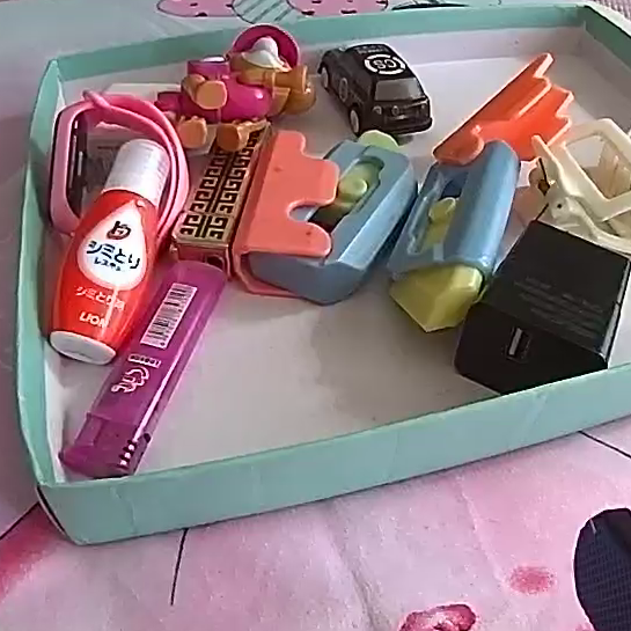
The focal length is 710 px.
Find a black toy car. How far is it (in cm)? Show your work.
Pixel: (373, 82)
Endpoints: (346, 110), (411, 69)
Apparent size = √((411 - 346)² + (110 - 69)²) = 77 px
Real size ≈ 3.3 cm
Distance from the camera = focal length × real size / apparent size = 710 × 3.3 / 77 = 30.4 cm
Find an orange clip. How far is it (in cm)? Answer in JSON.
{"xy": [527, 109], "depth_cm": 24.2}
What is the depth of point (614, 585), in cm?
9.0
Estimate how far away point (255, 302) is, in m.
0.23
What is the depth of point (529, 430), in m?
0.18
